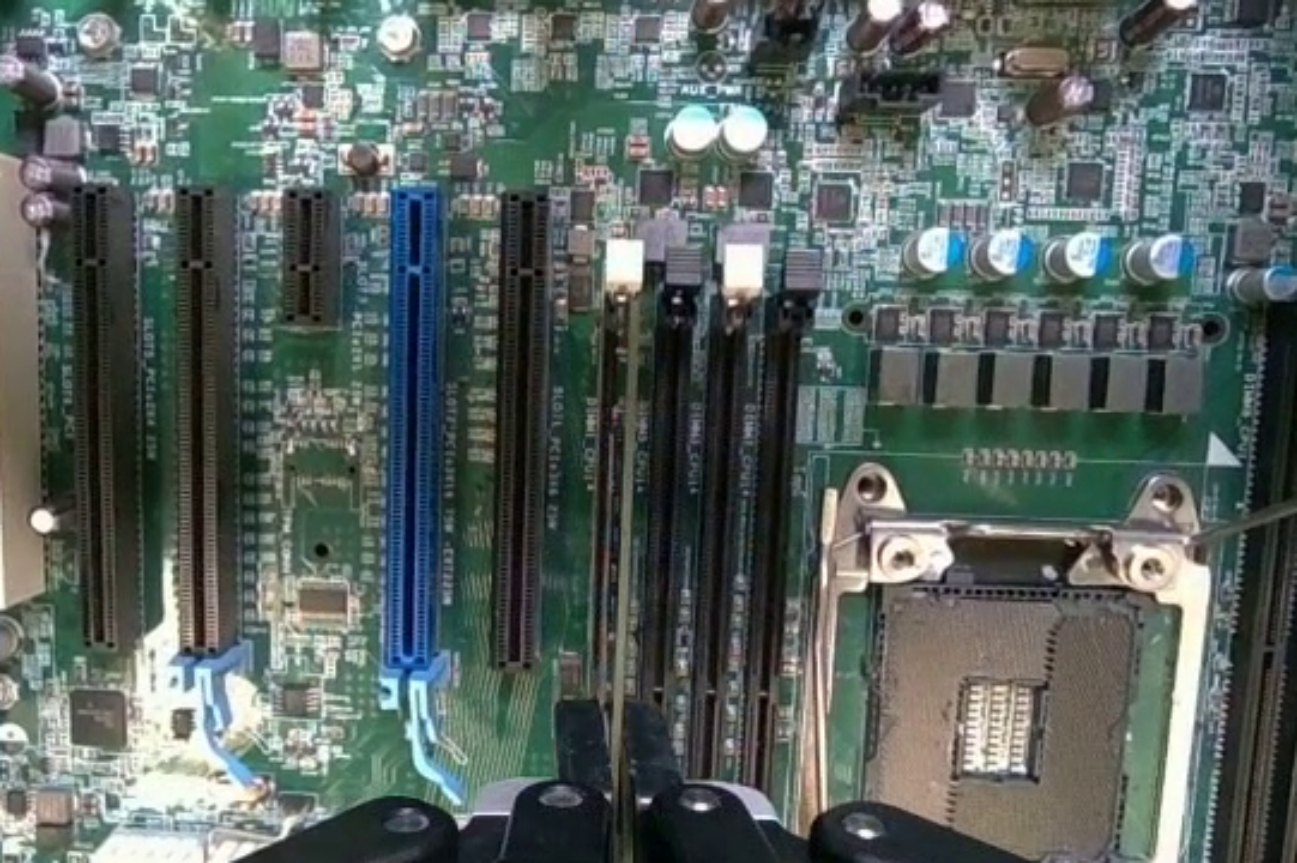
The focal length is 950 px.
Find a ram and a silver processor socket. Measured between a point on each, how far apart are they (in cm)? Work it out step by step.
Ram: pixel (612, 499), depth ≈ 18.2 cm
Silver processor socket: pixel (1003, 703), depth ≈ 18.3 cm
Offset across the image ≈ 8.6 cm
Depth offset = 18.3 - 18.2 = 0.1 cm
Straight-line distance = sqrt(offset across the image^2 + depth offset^2) = sqrt(8.6^2 + 0.1^2) = 8.6 cm
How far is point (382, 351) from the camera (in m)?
0.18
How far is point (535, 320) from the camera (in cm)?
17.3
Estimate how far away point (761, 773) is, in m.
0.18
